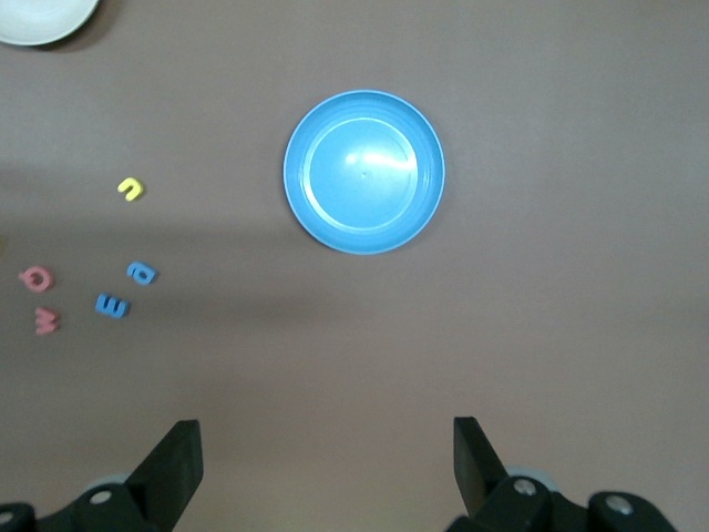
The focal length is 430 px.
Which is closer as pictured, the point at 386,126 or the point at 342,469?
the point at 386,126

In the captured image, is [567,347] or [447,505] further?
[447,505]

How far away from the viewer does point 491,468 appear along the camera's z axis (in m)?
0.11

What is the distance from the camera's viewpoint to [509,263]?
1.878 ft

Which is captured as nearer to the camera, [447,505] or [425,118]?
[425,118]

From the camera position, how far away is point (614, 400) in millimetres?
612

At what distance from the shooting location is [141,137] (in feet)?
1.76

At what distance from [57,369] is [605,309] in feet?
2.50

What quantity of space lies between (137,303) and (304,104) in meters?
0.34

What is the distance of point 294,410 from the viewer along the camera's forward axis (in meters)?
0.61

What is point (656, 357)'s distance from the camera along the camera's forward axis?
601 millimetres

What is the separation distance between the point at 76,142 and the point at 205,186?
0.17 meters

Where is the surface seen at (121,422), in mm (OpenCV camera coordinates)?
(-335, 221, 605)

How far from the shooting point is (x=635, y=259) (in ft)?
1.89

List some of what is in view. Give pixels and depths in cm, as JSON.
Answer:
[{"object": "blue plate", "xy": [365, 171], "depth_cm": 54.3}]

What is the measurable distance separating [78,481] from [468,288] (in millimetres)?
627

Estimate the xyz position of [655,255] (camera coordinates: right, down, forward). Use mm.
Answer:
(403, -17, 574)

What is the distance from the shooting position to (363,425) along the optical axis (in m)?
0.61
